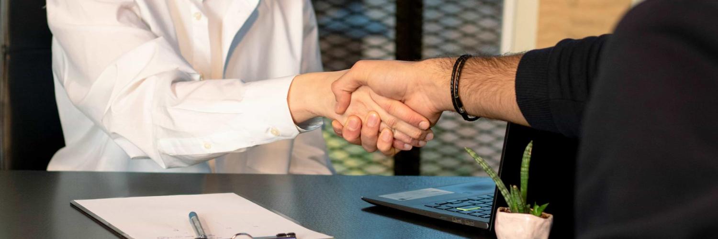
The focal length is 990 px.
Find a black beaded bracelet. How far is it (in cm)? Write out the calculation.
Position in the image: (456, 88)
Edge pixels: (459, 57), (465, 120)
Span in the image = √((465 - 459)² + (120 - 57)²) = 63 px
Actual span ≈ 8.3 cm
Depth = focal length × actual span / span in the image = 990 × 8.3 / 63 = 130.4 cm
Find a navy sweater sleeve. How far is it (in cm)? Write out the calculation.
Position in the image: (558, 83)
Edge pixels: (533, 127), (584, 38)
Span in the image = √((584 - 533)² + (127 - 38)²) = 103 px
Actual span ≈ 10.8 cm
Depth = focal length × actual span / span in the image = 990 × 10.8 / 103 = 103.8 cm
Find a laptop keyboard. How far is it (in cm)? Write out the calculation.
Position in the image: (467, 206)
Edge pixels: (424, 205), (490, 206)
Span in the image = √((490 - 424)² + (206 - 205)²) = 66 px
Actual span ≈ 8.1 cm
Depth = focal length × actual span / span in the image = 990 × 8.1 / 66 = 121.5 cm
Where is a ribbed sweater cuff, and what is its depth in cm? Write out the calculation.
Position in the image: (535, 89)
Edge pixels: (531, 50), (538, 128)
Span in the image = √((538 - 531)² + (128 - 50)²) = 78 px
Actual span ≈ 8.6 cm
Depth = focal length × actual span / span in the image = 990 × 8.6 / 78 = 109.2 cm
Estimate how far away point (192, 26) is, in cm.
169.2
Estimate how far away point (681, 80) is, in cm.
67.2
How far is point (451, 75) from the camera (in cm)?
132.3
